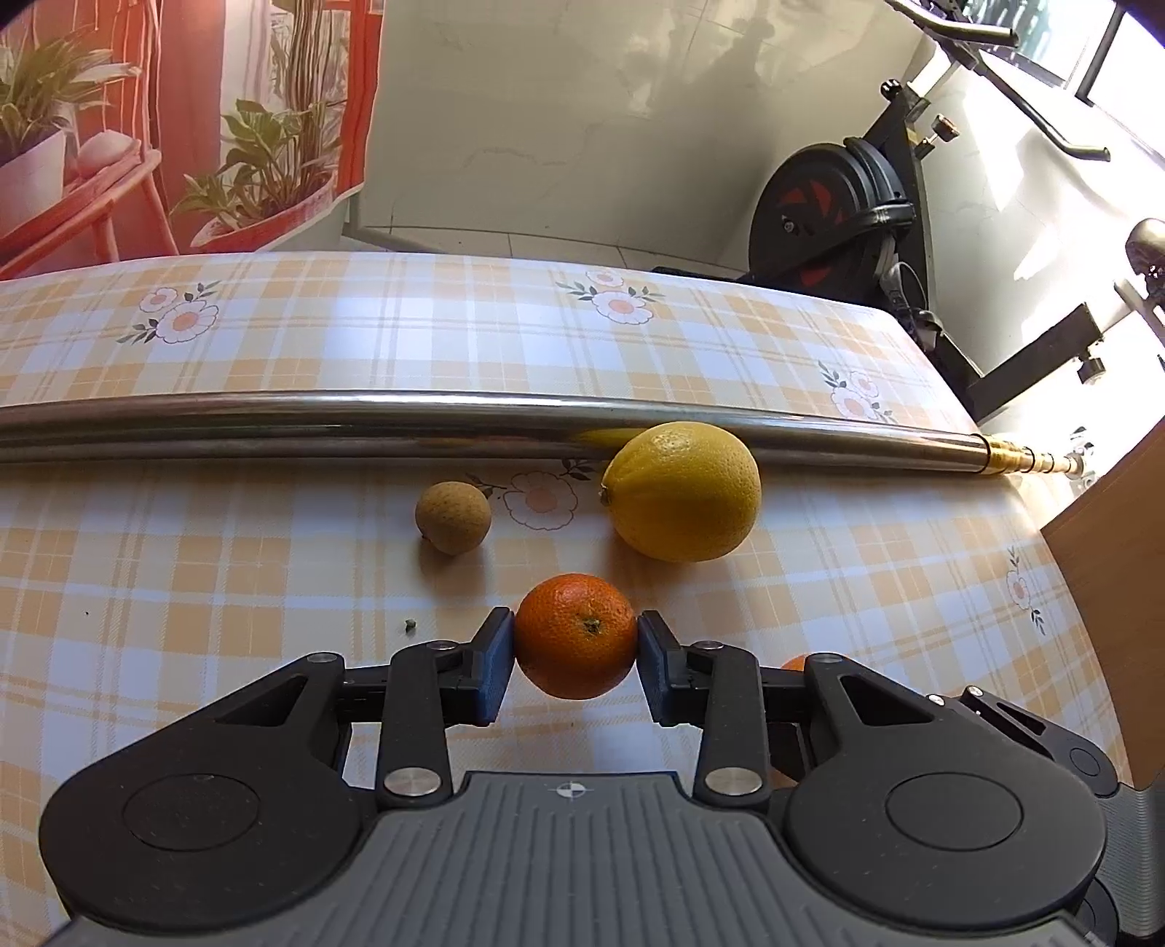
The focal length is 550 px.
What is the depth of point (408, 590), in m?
0.19
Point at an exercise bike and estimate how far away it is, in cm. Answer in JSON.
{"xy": [845, 212], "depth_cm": 91.1}
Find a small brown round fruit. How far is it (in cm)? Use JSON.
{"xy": [454, 516], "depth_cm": 19.3}
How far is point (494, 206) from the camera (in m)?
1.18
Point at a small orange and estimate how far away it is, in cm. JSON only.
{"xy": [578, 634], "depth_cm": 12.9}
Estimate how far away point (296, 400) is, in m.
0.19
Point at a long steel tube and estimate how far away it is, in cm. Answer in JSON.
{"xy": [365, 422], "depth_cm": 20.3}
